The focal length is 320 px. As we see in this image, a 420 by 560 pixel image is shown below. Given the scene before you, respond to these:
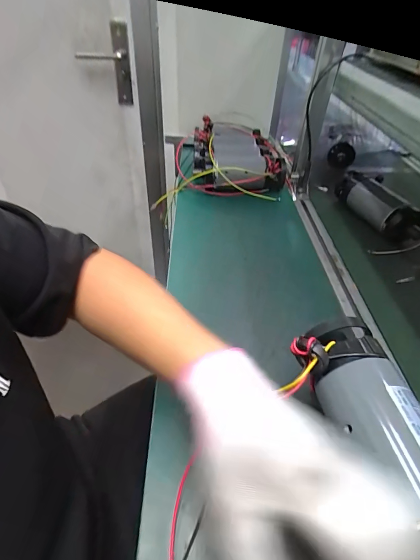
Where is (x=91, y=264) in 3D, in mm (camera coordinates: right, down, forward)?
(-132, -17, 354)

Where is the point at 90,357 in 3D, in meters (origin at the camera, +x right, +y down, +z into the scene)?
(-0.192, 0.124, 0.515)

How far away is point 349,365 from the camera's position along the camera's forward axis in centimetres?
30.6

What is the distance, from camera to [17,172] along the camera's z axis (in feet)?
3.77

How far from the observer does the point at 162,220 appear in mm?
1189

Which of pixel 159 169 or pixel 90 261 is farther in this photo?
pixel 159 169

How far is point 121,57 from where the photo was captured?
908 millimetres

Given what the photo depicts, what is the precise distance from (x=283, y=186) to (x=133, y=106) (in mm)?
544

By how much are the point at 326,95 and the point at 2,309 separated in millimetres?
1125

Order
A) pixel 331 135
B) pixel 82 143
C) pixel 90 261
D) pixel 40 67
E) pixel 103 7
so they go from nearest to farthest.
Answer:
pixel 90 261 → pixel 103 7 → pixel 40 67 → pixel 82 143 → pixel 331 135

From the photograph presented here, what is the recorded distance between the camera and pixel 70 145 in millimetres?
1133

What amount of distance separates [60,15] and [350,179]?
901 mm

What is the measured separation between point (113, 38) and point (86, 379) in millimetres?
903

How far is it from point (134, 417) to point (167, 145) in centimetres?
88.9

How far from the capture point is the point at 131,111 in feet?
3.33

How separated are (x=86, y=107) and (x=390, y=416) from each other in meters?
1.14

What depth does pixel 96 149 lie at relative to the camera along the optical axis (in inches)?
44.63

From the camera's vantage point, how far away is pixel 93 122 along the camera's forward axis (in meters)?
1.05

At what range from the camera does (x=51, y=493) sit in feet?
1.00

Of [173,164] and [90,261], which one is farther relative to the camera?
[173,164]

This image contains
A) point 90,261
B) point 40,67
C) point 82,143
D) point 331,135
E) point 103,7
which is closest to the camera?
point 90,261

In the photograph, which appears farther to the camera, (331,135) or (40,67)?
(331,135)

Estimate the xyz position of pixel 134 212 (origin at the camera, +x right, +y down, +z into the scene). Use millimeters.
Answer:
(-295, -265, 1246)
